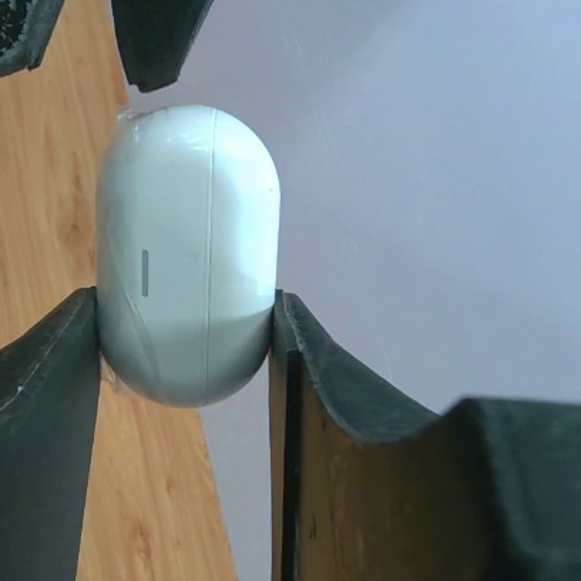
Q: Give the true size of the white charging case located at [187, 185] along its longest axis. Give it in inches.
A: 2.5 in
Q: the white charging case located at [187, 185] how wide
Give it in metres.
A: 0.037 m
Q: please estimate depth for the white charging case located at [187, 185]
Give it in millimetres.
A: 121 mm
